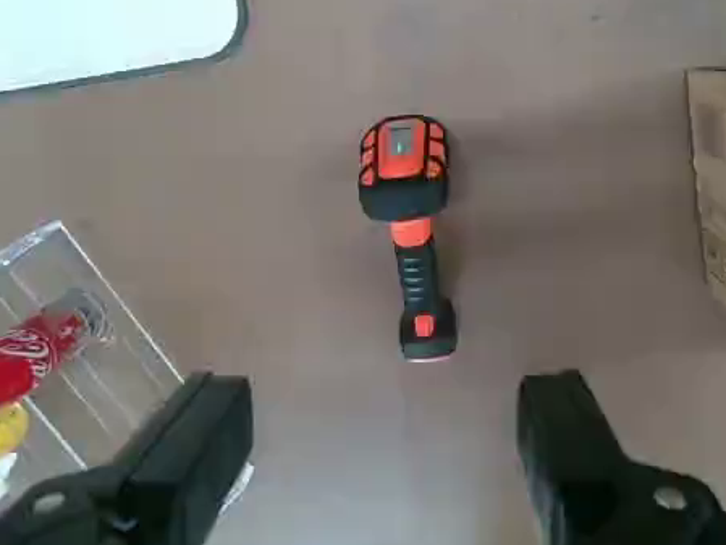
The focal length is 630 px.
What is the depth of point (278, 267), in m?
0.58
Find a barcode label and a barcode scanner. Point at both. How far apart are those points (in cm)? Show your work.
Barcode label: at (709, 120), depth ≈ 48.6 cm
Barcode scanner: at (403, 152), depth ≈ 48.3 cm
Offset across the image ≈ 23.9 cm
Depth offset = 48.6 - 48.3 = 0.3 cm
Distance = sqrt(offset across the image^2 + depth offset^2) = sqrt(23.9^2 + 0.3^2) = 23.9 cm
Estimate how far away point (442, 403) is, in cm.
60.0
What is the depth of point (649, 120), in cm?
53.2
